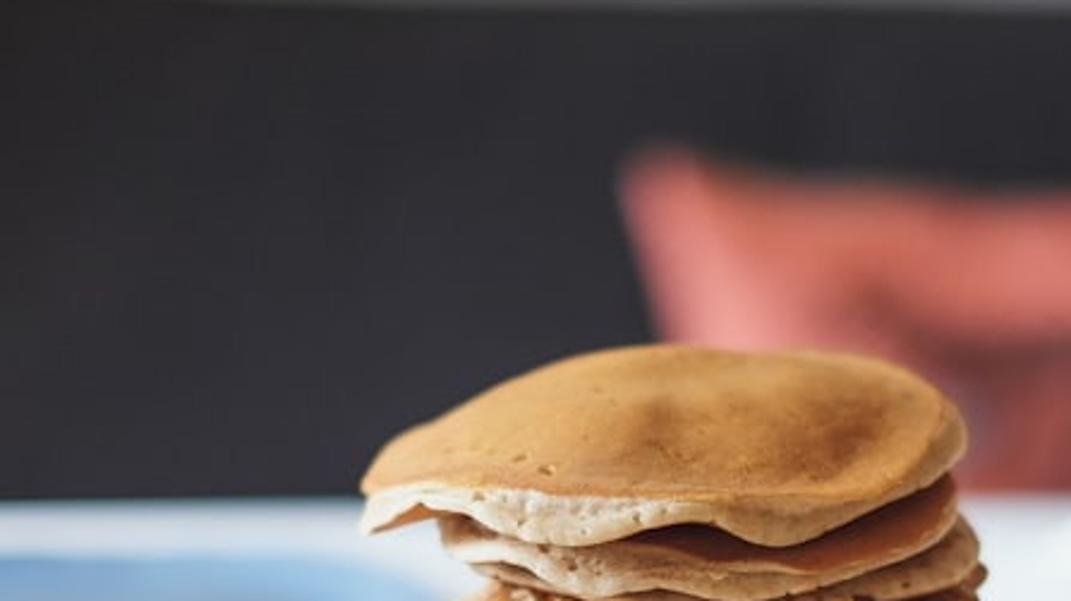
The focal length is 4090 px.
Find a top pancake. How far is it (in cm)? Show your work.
Location: (672, 448)
Edges: (360, 482), (964, 425)
Apparent span = sqrt((964 - 360)^2 + (482 - 425)^2) = 607 px
Actual span: about 12.2 cm
Distance from the camera = focal length * actual span / apparent span = 4090 * 12.2 / 607 = 82.2 cm
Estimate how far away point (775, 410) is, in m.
0.831
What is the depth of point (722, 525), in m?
0.799
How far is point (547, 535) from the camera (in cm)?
80.0
